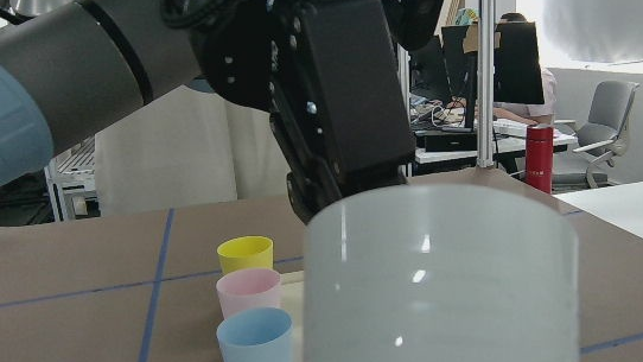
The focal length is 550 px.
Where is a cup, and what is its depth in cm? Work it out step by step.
Location: (262, 349)
Opposite edges: (222, 356), (291, 356)
Size in the image = 291 − 222 = 69 px
Actual size ≈ 6.8 cm
Depth = focal length × actual size / size in the image = 550 × 6.8 / 69 = 54.2 cm
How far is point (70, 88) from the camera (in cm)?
31.8
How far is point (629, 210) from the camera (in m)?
1.37
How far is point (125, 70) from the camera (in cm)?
33.5
